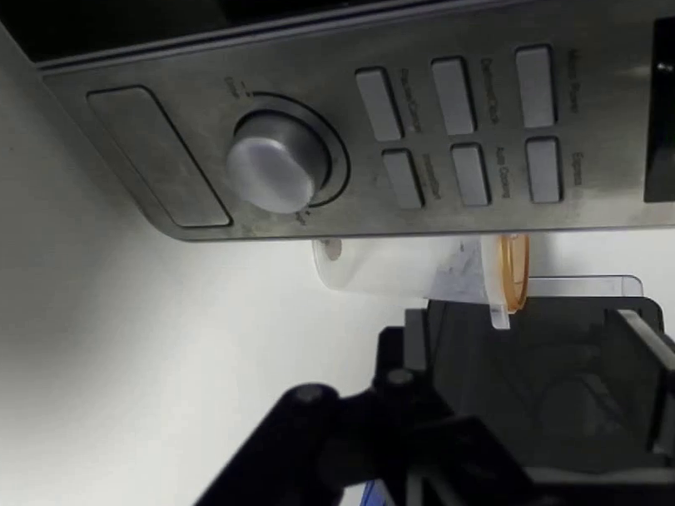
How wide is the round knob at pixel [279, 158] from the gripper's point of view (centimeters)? 2.8 centimeters.
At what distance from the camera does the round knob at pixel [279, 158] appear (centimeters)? 17.4 centimeters.
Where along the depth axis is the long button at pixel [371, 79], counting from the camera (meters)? 0.159 meters.
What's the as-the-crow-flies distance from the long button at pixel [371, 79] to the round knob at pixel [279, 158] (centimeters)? 3.6 centimeters.
